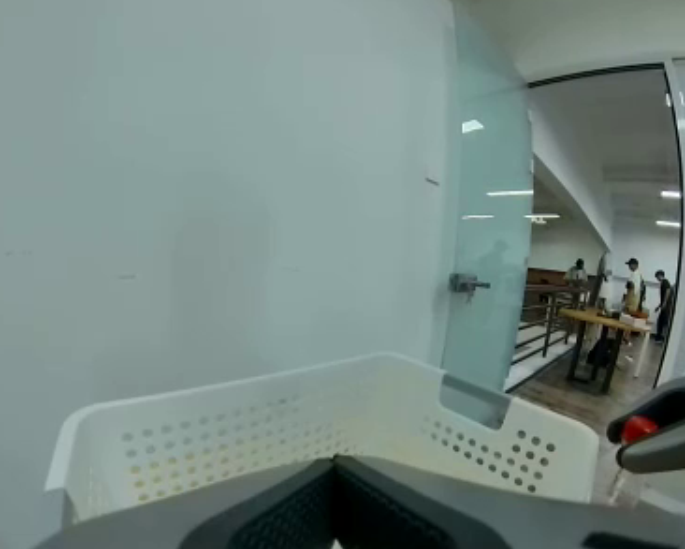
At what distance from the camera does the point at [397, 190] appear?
104.7cm
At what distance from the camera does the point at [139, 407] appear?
18.3cm
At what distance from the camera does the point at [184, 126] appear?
62.3cm
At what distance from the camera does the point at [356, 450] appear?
33.9cm
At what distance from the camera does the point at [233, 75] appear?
67.7cm
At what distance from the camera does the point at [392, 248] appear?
104.9cm
